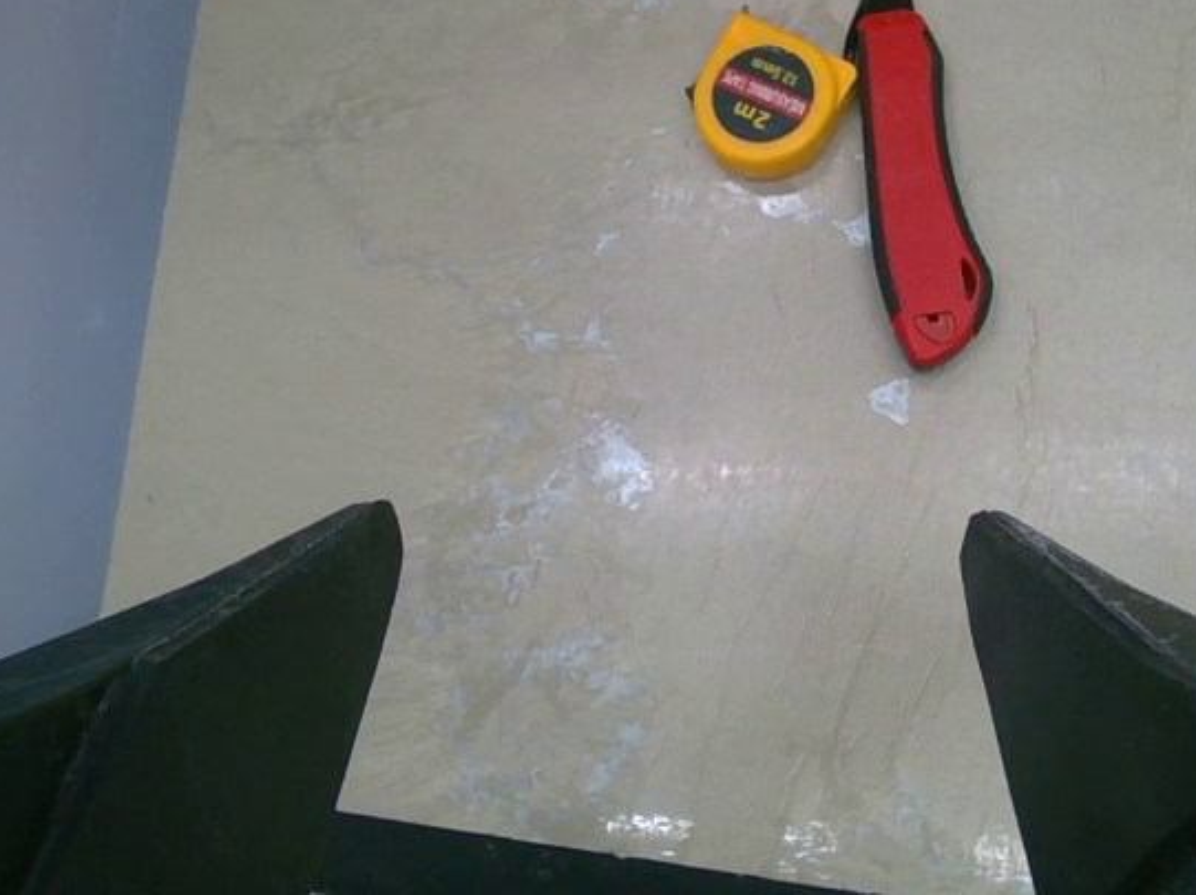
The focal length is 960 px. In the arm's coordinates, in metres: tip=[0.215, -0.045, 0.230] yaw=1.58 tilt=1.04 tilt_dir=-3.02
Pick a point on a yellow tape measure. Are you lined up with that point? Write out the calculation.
Yellow tape measure: pixel (774, 96)
Going straight down, the gripper lands at: (816, 540)
Offset right in the image: about -0.010 m
Offset up in the image: about 0.170 m
Image right, in the arm's axes = (cos(yaw), sin(yaw)) = (cos(1.58), sin(1.58)) = (-0.009, 1.000)
Image up, in the arm's axes = (-sin(yaw), cos(yaw)) = (-1.000, -0.009)
Move = offset right * image right + offset up * image up = -0.010 * (-0.009, 1.000) + 0.170 * (-1.000, -0.009) = (-0.170, -0.012) m
New position = tip + move = (0.215, -0.045) + (-0.170, -0.012) = (0.045, -0.057) m
Distance to move = sqrt((-0.170)^2 + (-0.012)^2) = 0.170 m
Lined up (within 0.02 m)? 0.170 >= 0.02, so no
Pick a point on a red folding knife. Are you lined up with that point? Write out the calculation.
Red folding knife: pixel (920, 188)
Going straight down, the gripper lands at: (816, 540)
Offset right in the image: about 0.043 m
Offset up in the image: about 0.129 m
Image right, in the arm's axes = (cos(yaw), sin(yaw)) = (cos(1.58), sin(1.58)) = (-0.009, 1.000)
Image up, in the arm's axes = (-sin(yaw), cos(yaw)) = (-1.000, -0.009)
Move = offset right * image right + offset up * image up = 0.043 * (-0.009, 1.000) + 0.129 * (-1.000, -0.009) = (-0.129, 0.042) m
New position = tip + move = (0.215, -0.045) + (-0.129, 0.042) = (0.086, -0.003) m
Distance to move = sqrt((-0.129)^2 + 0.042^2) = 0.136 m
Lined up (within 0.02 m)? 0.136 >= 0.02, so no
